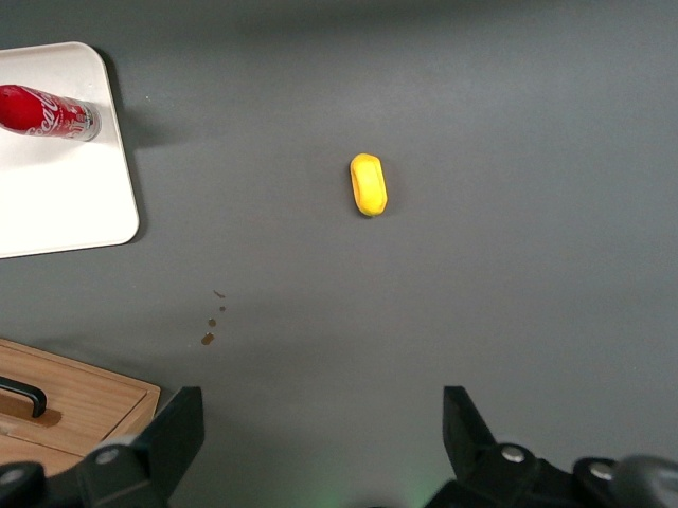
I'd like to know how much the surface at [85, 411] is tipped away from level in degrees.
about 89 deg
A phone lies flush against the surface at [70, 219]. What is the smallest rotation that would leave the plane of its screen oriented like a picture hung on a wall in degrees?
about 89 deg
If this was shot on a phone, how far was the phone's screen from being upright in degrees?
about 78 deg
